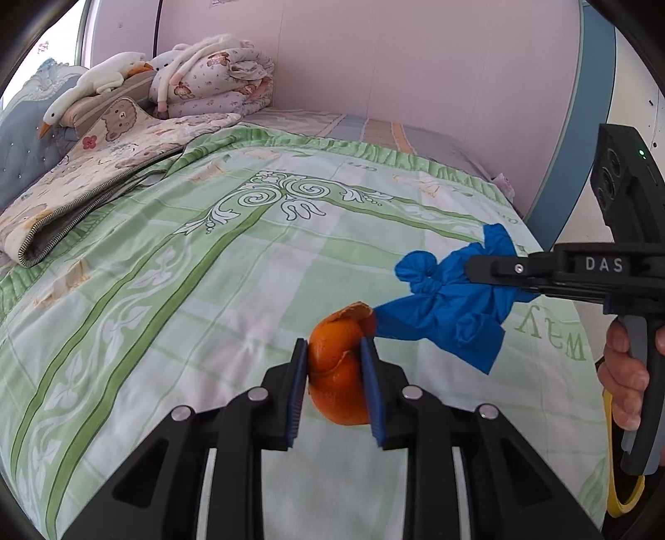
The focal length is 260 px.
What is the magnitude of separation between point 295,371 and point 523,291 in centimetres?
14.2

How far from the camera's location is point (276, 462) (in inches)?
5.22

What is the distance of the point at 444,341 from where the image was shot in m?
0.139

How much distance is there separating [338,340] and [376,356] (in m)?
0.022

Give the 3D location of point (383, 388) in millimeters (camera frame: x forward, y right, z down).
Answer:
(83, 18, 37)

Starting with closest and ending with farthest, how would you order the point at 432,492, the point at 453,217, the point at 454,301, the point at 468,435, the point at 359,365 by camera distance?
1. the point at 432,492
2. the point at 468,435
3. the point at 359,365
4. the point at 454,301
5. the point at 453,217

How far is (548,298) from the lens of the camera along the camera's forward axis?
0.294 m

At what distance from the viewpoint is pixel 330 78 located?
1.142 meters

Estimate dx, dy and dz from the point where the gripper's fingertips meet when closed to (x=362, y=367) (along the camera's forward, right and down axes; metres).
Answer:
(-0.019, 0.013, 0.004)

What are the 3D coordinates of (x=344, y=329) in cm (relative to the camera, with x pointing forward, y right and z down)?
(12.5, 0.5, 2.3)

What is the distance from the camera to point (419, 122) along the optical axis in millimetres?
1208

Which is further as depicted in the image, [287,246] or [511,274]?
[287,246]

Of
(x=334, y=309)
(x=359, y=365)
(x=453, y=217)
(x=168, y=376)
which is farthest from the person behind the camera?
(x=453, y=217)

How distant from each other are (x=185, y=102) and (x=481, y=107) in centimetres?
159.5

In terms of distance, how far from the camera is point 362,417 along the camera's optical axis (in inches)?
4.26

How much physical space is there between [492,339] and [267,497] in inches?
6.65

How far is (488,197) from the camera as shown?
0.539 metres

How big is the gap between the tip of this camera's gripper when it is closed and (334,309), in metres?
0.104

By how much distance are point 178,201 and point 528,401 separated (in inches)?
21.38

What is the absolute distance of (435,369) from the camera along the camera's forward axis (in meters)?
0.194

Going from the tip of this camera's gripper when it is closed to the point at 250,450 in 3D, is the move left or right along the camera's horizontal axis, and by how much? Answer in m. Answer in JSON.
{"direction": "left", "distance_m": 0.021}

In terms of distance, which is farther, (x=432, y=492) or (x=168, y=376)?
(x=168, y=376)

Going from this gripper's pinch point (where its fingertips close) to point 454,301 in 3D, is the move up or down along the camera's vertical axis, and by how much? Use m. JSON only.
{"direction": "up", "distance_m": 0.024}

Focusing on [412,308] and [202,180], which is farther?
[202,180]

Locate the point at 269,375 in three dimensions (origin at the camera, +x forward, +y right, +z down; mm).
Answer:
(95, -25, 37)

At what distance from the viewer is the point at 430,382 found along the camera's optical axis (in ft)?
0.608

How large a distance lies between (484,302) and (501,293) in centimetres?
1.3
